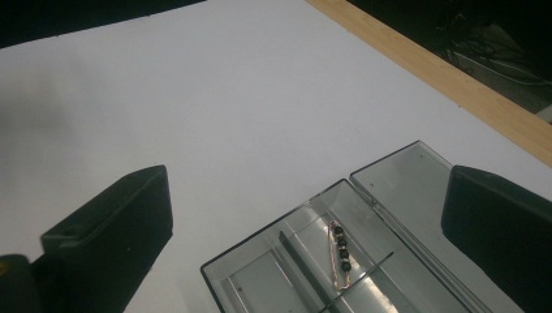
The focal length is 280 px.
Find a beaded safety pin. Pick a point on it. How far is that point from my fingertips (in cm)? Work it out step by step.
Where the fingertips would meet: at (297, 172), depth: about 11.2 cm
Beaded safety pin: at (336, 232), depth: about 23.7 cm
Ahead = object depth - fingertip depth = 23.7 - 11.2 = 12.5 cm
Right of the fingertips: about 4.2 cm
Down from the fingertips: about 5.7 cm
Distance = sqrt(ahead^2 + right^2 + down^2) = sqrt(12.5^2 + 4.2^2 + 5.7^2) = 14.4 cm
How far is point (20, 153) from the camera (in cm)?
28.3
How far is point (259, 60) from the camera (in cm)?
39.1
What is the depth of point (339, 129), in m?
0.315
